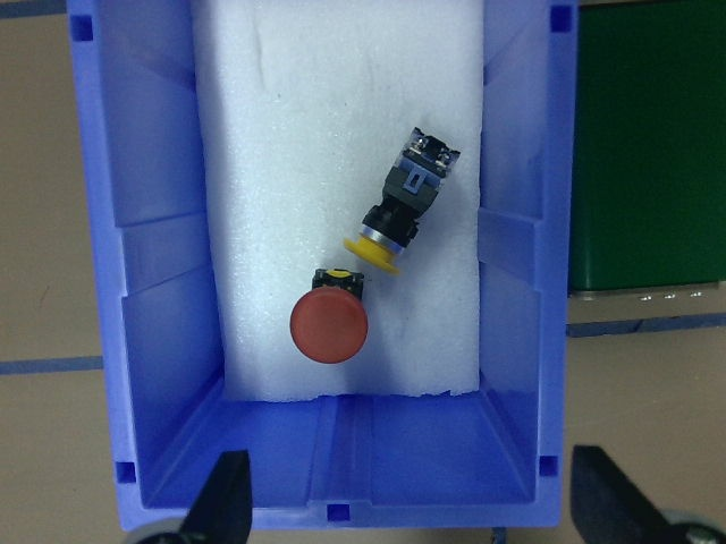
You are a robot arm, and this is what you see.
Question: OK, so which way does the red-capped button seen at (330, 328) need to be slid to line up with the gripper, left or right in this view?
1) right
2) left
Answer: 1) right

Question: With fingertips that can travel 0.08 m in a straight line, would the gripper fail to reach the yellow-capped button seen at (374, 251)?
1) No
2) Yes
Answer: 2) Yes

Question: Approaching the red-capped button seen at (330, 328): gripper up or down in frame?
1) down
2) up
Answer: 2) up

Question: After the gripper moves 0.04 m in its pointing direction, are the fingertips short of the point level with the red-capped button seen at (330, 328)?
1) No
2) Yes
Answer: 2) Yes

